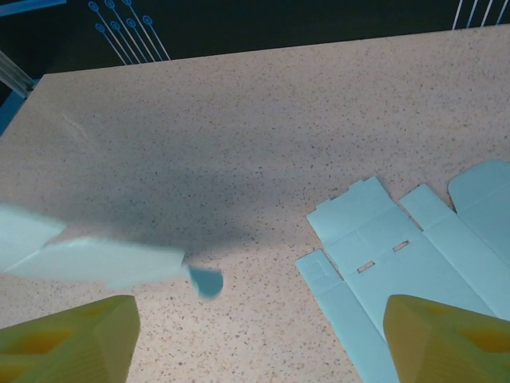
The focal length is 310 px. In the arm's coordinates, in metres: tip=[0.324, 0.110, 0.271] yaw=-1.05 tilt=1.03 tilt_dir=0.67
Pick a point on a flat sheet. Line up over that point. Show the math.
Flat sheet: at (418, 272)
Spot straight below the gripper: (326, 361)
Offset right in the image ≈ 0.104 m
Offset up in the image ≈ 0.080 m
Image right, in the arm's axes = (cos(yaw), sin(yaw)) = (cos(-1.05), sin(-1.05)) = (0.498, -0.867)
Image up, in the arm's axes = (-sin(yaw), cos(yaw)) = (0.867, 0.498)
Move = offset right × image right + offset up × image up = 0.104 × (0.498, -0.867) + 0.080 × (0.867, 0.498) = (0.121, -0.050) m
New position = tip + move = (0.324, 0.110) + (0.121, -0.050) = (0.445, 0.060) m
Distance to move = √(0.121² + (-0.050)²) = 0.131 m
Lined up to begin with (within 0.02 m)? 0.131 ≥ 0.02, so no
